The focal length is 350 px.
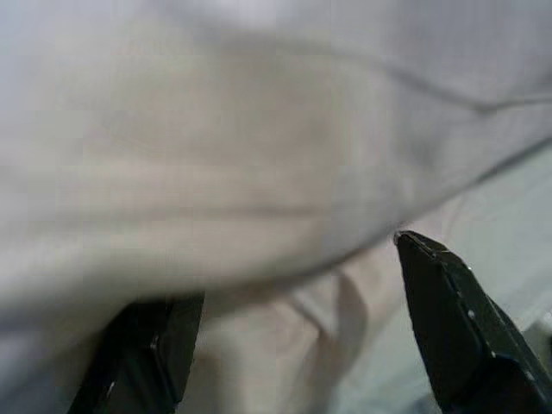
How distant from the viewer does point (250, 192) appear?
7.1 cm

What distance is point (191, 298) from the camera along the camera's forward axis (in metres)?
0.073

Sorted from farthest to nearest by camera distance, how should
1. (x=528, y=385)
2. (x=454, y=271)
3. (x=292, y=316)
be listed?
(x=292, y=316)
(x=454, y=271)
(x=528, y=385)

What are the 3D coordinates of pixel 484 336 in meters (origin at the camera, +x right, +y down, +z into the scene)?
(0.041, 0.026, 0.066)

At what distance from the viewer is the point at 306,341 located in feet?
0.418

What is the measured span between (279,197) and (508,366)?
0.054 meters

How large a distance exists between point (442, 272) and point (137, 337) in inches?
2.66

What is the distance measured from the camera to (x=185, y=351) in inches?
4.09

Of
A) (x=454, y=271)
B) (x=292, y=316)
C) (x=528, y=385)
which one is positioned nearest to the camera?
(x=528, y=385)

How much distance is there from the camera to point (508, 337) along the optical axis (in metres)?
0.067

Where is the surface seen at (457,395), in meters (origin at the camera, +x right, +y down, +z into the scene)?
(0.039, 0.041, 0.072)

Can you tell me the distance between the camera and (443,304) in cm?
7.8

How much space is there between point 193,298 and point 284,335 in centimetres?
6.1

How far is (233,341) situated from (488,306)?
0.252ft

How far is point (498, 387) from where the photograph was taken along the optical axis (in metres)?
0.064

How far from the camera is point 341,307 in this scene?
0.133 m

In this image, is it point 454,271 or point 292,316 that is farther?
point 292,316

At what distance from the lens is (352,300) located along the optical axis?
0.134 metres

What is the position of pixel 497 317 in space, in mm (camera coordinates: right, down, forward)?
(48, 25, 73)

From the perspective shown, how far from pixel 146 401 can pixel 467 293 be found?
0.074 metres

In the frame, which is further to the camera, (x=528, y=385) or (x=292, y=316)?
(x=292, y=316)
